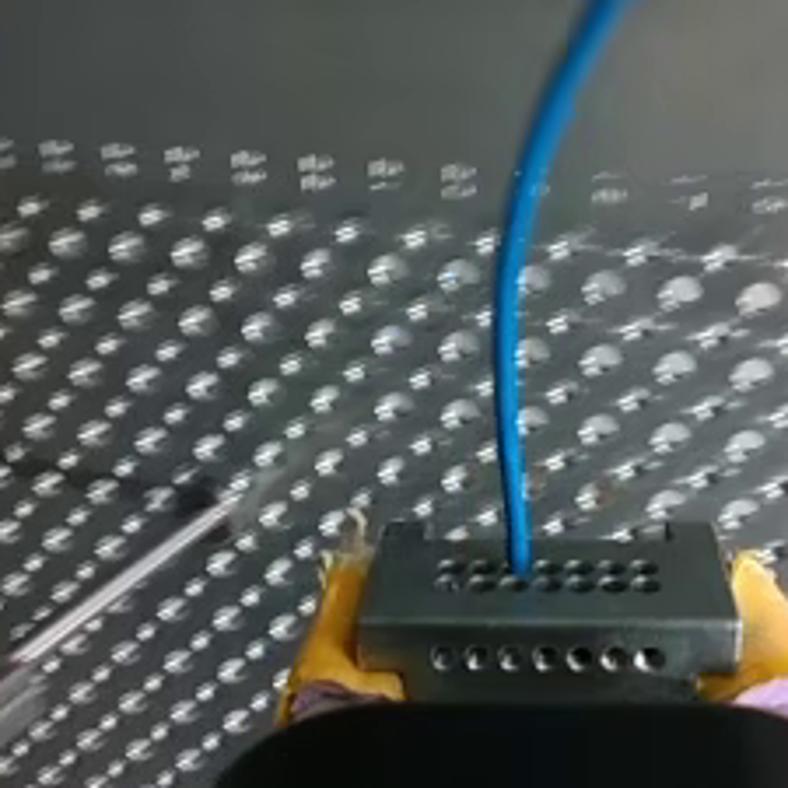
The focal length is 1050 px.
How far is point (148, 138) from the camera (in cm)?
29.3
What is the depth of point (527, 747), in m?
0.079
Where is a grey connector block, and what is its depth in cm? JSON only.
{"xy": [604, 628], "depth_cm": 11.2}
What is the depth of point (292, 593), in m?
0.336
